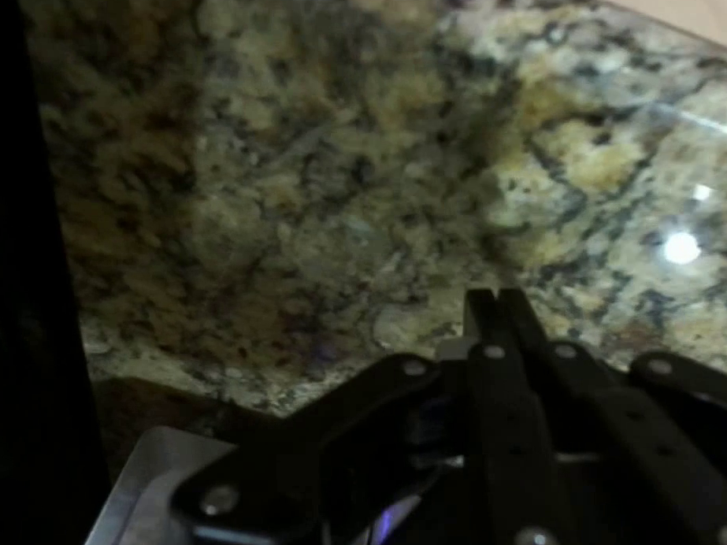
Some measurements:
Q: Which one is more distant from the lens: point column 112, row 336 or point column 40, row 114?
A: Point column 112, row 336
Q: What distance separates point column 596, row 278 from the camera (centimetres)?
A: 16.5 cm
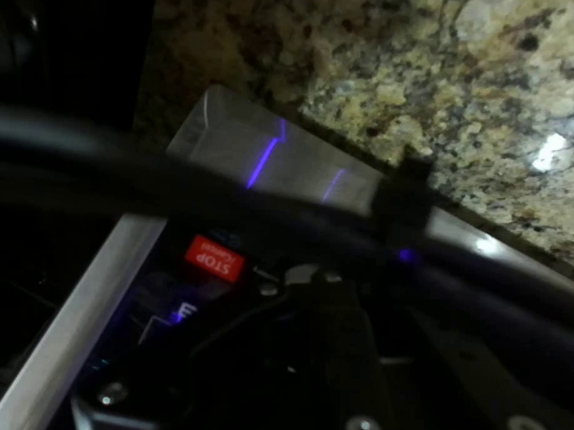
Q: Which one is more distant from the lens: point column 462, row 120 or point column 509, row 10?
A: Point column 462, row 120
Q: What distance separates point column 323, row 239 from the camera (centimetres)?
A: 15.3 cm
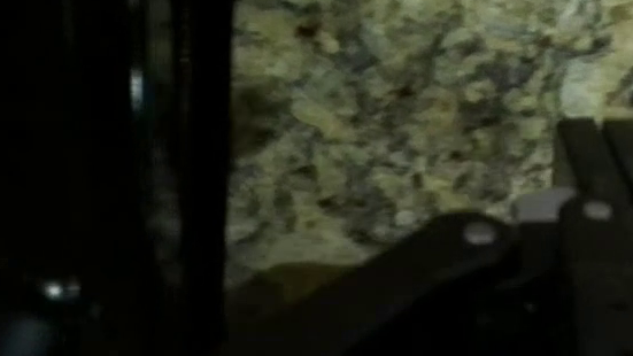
Q: Which one is more distant from the lens: point column 593, row 60 or point column 612, row 224?
A: Point column 593, row 60
Q: What distance separates point column 483, row 325 from the camera (centimetres)?
A: 12.2 cm
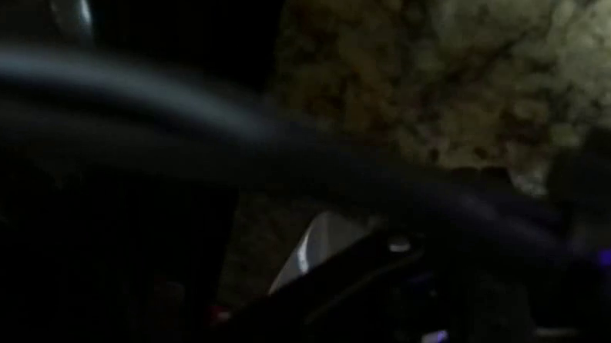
Q: Which one is more distant from the lens: point column 465, row 54 or point column 309, row 251?
A: Point column 309, row 251
Q: What distance separates point column 491, row 99 from the camera (centimetres)?
A: 16.3 cm
